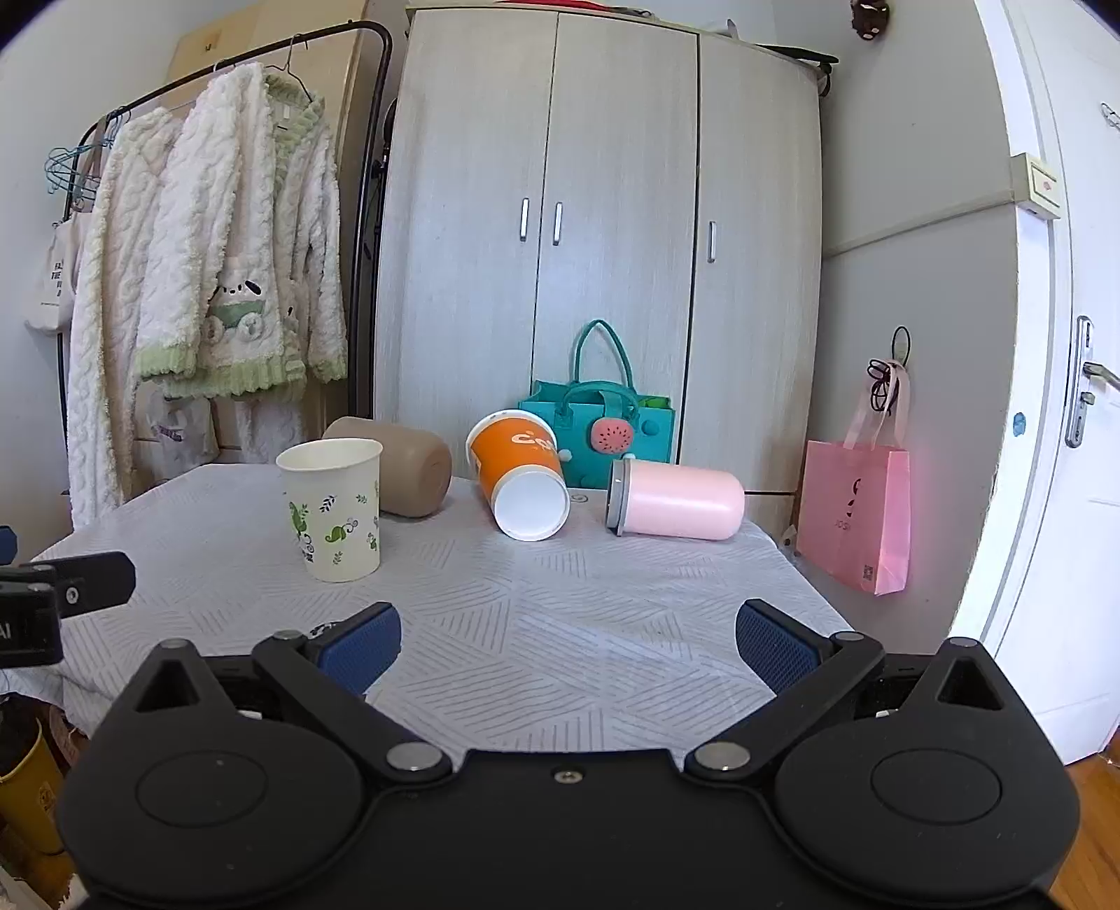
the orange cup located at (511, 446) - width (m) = 0.066
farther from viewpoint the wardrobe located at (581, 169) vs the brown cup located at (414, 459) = wardrobe
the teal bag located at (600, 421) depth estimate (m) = 0.942
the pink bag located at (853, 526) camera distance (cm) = 89.0
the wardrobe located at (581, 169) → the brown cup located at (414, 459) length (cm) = 92.3
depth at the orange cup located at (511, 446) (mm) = 427
